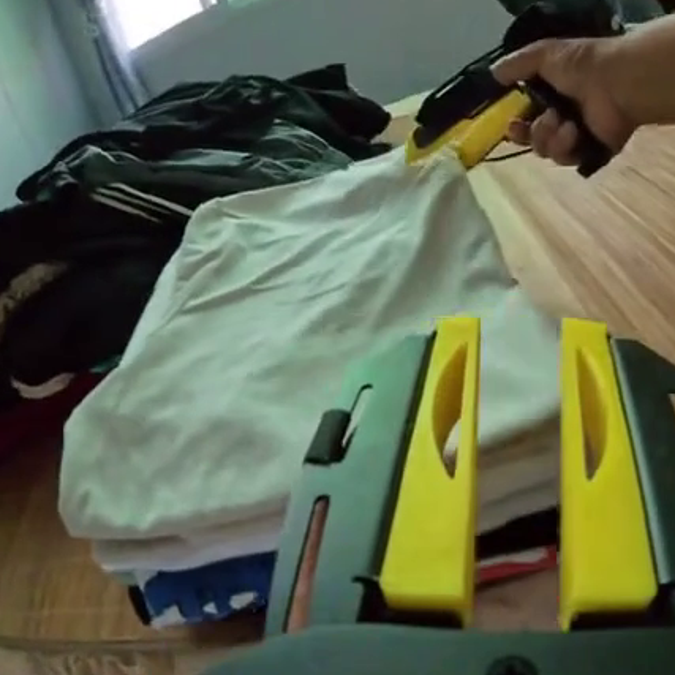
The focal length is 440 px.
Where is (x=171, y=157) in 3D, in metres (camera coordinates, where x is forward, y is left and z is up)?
(0.860, 0.353, 0.343)

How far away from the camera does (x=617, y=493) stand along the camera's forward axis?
0.06 metres

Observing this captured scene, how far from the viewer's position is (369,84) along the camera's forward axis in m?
2.28

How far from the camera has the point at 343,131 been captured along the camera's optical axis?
1.13 meters

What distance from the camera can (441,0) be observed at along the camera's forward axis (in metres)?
1.99

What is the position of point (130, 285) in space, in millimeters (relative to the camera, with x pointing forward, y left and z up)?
(735, 351, 81)

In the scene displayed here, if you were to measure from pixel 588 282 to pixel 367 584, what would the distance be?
21.94 inches

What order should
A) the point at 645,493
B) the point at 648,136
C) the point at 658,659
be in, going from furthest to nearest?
the point at 648,136 → the point at 645,493 → the point at 658,659

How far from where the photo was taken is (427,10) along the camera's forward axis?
203.5 cm

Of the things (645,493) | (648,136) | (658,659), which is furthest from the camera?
(648,136)

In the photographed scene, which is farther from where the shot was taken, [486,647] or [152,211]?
[152,211]

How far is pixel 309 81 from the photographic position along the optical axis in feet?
4.24

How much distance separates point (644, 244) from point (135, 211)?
82.5cm

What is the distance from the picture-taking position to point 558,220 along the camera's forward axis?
0.65 meters

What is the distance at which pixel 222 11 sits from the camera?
210.6 cm

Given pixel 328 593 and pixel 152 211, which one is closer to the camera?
pixel 328 593

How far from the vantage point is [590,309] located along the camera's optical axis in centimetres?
47.2

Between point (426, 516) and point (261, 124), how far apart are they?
3.499ft

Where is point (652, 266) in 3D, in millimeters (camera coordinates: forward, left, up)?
(475, -404, 97)

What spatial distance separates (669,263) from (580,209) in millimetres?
222

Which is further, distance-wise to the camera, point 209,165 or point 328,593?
point 209,165

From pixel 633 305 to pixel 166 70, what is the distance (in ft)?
8.82
